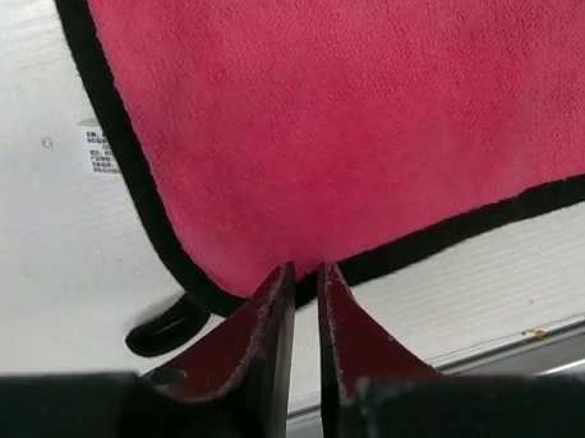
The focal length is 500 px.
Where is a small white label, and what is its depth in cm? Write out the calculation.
Position in the image: (98, 160)
Edge pixels: (82, 122), (104, 174)
Apparent span = sqrt((104 - 82)^2 + (174 - 122)^2) = 56 px
True span ≈ 2.1 cm
Depth = focal length * true span / apparent span = 500 * 2.1 / 56 = 18.8 cm
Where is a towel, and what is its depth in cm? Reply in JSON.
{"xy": [362, 73], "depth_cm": 17.1}
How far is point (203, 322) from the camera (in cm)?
9.6
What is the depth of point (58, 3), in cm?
16.7
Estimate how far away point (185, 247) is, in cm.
18.8
